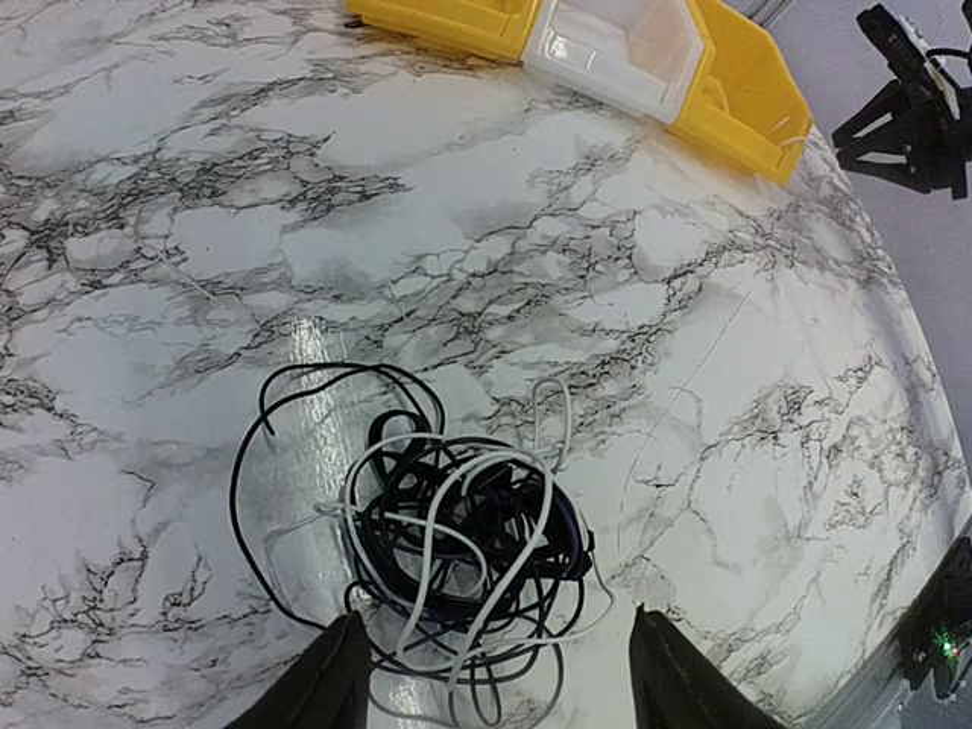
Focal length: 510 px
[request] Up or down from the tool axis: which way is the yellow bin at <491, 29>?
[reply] up
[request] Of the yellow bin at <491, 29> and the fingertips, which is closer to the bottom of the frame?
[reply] the fingertips
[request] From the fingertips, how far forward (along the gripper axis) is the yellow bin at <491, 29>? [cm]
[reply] 28.5
